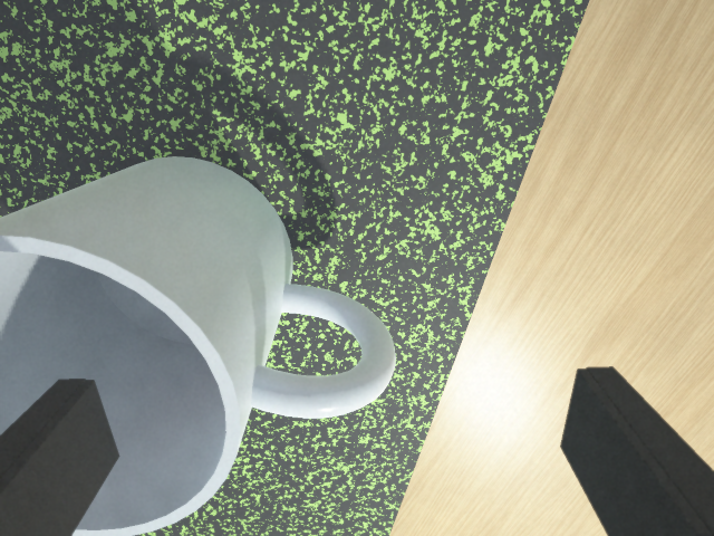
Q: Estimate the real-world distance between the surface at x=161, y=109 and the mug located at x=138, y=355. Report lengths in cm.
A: 8.8cm.
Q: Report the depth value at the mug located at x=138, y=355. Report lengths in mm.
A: 166mm.
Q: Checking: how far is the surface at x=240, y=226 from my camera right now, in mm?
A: 128mm.
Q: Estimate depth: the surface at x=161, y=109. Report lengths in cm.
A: 15.0cm.
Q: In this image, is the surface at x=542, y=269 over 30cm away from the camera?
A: No.
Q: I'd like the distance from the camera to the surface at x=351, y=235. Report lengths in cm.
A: 16.7cm.
